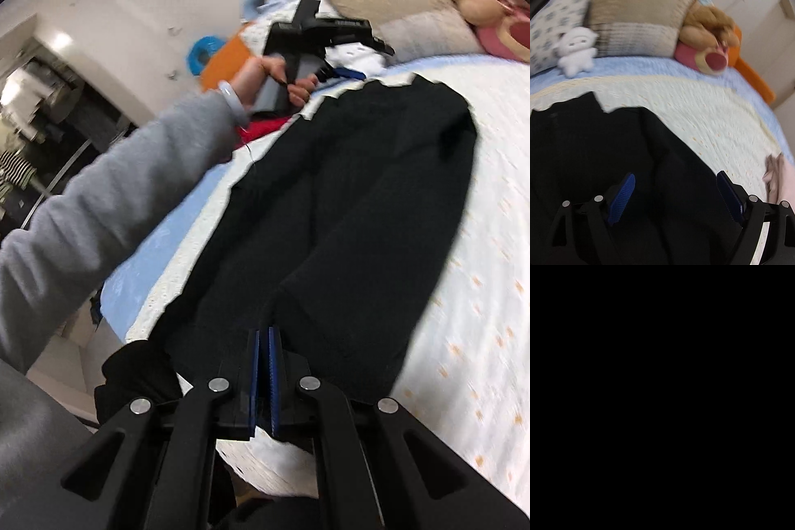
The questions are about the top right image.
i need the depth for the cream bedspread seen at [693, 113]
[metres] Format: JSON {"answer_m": 0.315}
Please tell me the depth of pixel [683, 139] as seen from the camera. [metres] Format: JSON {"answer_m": 0.255}
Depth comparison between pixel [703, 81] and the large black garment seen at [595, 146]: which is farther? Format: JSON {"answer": "pixel [703, 81]"}
